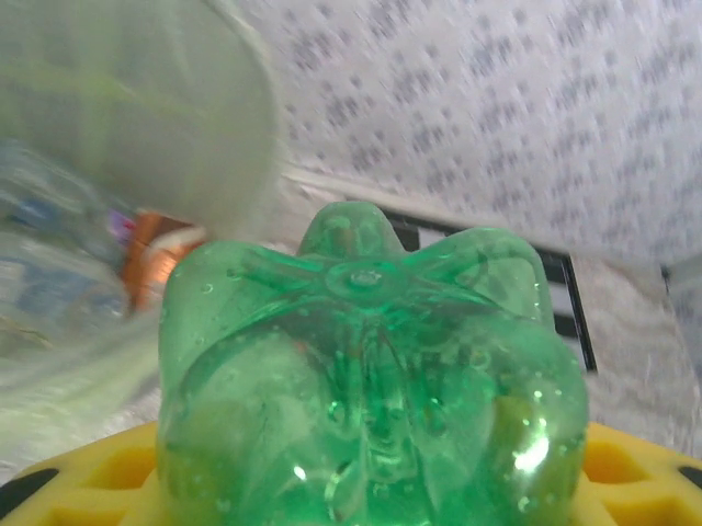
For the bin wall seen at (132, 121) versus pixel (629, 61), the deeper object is pixel (629, 61).
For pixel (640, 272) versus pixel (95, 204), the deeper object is pixel (640, 272).
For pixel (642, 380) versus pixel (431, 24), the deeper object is pixel (642, 380).
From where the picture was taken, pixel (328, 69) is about 18.2 inches away.
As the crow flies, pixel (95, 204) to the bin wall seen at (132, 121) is 3.5 inches.
